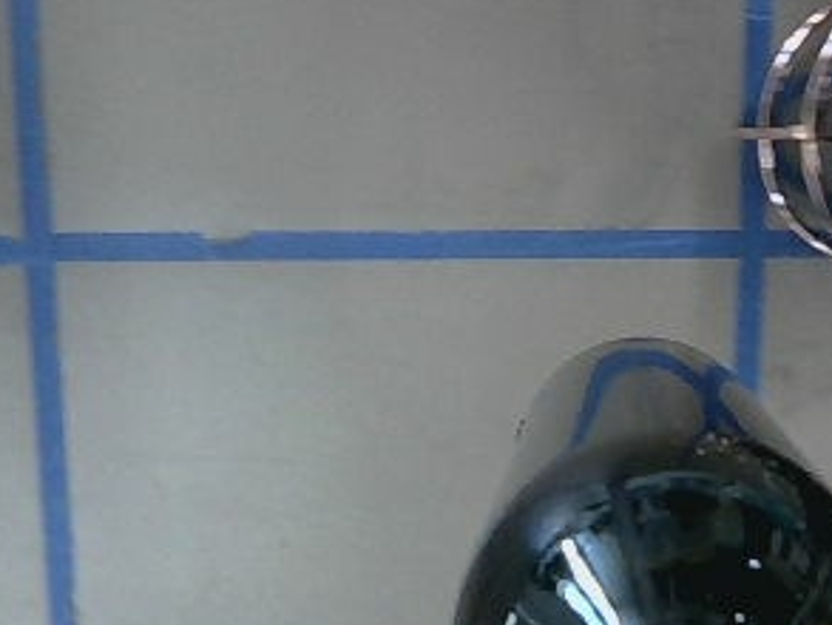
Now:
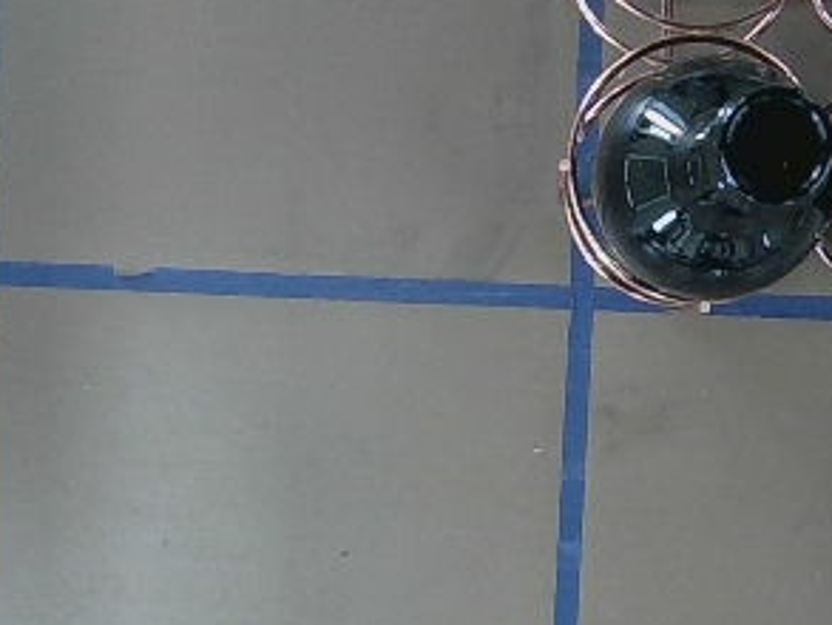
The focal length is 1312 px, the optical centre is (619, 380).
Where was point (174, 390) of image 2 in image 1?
[283, 371]
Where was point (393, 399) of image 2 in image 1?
[537, 369]
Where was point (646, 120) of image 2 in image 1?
out of view
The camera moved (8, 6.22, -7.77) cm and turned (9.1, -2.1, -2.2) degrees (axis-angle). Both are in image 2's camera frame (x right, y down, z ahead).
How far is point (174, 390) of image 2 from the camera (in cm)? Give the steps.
Same point in image 1: (283, 371)
Lens distortion: small
Corrected for the turn = (283, 371) rotated by (-9.1, 2.1, 2.2) degrees = (327, 568)
Disparity in y = 568 - 390 = 178 px
Pixels from centre = 568 - 380 = 188 px
Depth = (focal length × move down - pixels from centre × move ahead) / disparity = (1312 × 6.22 - 188 × (-7.77)) / 178 = (8160.64 - (-1460.76)) / 178 = 9621.4 / 178 = 54.1 cm
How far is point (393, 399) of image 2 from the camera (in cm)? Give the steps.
Same point in image 1: (537, 369)
Lens distortion: small
Corrected for the turn = (537, 369) rotated by (-9.1, 2.1, 2.2) degrees = (581, 576)
Disparity in x = 581 - 393 = 188 px
Pixels from centre = 581 - 619 = -38 px
Depth = (focal length × move right - pixels from centre × move ahead) / disparity = (1312 × 8 - (-38) × (-7.77)) / 188 = (10496 - 295.26) / 188 = 10200.74 / 188 = 54.3 cm
